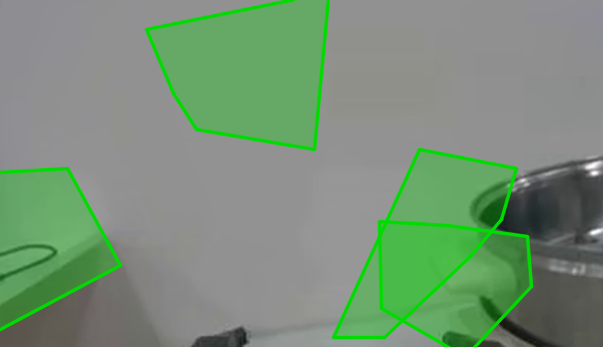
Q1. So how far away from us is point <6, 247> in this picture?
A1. The photo places point <6, 247> at a depth of 79.0 cm.

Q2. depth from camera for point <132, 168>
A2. From where the picture was taken, point <132, 168> is about 75.5 cm away.

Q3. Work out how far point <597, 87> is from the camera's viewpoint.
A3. From the lens, point <597, 87> is about 66.1 cm away.

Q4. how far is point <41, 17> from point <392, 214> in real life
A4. Point <392, 214> and point <41, 17> are 56.5 cm apart.

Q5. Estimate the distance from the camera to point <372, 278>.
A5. Point <372, 278> lies at roughly 73.2 cm from the camera.

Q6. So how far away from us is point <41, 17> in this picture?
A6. From the lens, point <41, 17> is about 74.7 cm away.

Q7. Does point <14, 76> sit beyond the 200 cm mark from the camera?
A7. Nope.

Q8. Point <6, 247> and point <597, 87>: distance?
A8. The 3D distance between point <6, 247> and point <597, 87> comes to 88.0 cm.

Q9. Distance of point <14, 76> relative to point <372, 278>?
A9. Point <372, 278> and point <14, 76> sit about 59.1 cm from each other.

